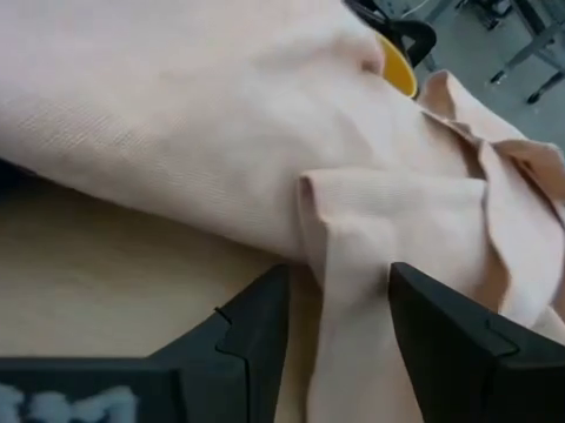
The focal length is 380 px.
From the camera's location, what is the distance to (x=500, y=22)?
3.705m

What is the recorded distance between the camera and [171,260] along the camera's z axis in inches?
4.09

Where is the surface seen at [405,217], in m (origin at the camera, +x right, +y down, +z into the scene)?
(0.037, 0.002, 0.113)

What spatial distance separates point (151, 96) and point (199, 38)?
0.089 feet

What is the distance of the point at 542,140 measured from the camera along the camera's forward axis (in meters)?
2.956

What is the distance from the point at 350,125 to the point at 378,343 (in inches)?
2.57

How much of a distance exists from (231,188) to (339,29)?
0.082 metres

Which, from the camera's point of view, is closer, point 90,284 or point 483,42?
point 90,284

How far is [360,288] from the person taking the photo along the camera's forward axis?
0.099 m

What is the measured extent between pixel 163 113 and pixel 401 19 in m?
0.602

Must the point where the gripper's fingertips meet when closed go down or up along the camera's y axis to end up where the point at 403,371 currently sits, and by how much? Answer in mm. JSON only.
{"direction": "down", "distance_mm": 28}

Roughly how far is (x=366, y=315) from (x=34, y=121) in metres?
0.086

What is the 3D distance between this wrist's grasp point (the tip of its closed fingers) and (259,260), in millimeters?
23

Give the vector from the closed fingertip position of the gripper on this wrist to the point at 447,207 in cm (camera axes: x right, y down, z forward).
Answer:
(4.0, -2.0, 1.9)

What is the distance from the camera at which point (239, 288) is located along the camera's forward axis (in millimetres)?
109

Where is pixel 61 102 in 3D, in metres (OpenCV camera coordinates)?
(-0.041, -0.020, 0.073)

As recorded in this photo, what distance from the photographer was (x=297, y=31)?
119 mm

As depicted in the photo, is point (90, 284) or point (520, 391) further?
point (90, 284)

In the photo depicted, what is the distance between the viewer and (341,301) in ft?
0.319

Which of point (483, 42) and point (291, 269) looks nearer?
point (291, 269)

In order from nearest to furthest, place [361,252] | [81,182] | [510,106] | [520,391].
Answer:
[520,391]
[81,182]
[361,252]
[510,106]

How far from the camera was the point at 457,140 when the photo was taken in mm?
174

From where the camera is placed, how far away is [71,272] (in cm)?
9.1

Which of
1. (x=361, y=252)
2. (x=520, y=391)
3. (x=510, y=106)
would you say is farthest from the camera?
(x=510, y=106)

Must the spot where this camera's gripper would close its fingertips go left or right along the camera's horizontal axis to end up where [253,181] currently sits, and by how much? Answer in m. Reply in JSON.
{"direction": "left", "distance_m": 0.023}

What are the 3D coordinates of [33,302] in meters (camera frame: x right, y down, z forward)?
(-0.054, 0.020, 0.085)

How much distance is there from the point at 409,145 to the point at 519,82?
395.9 centimetres
